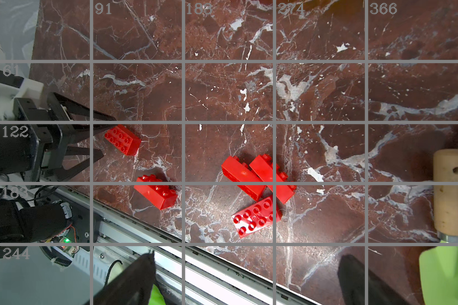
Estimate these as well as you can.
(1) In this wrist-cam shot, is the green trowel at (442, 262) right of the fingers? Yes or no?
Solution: yes
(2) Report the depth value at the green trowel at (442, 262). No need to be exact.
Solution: 198 millimetres
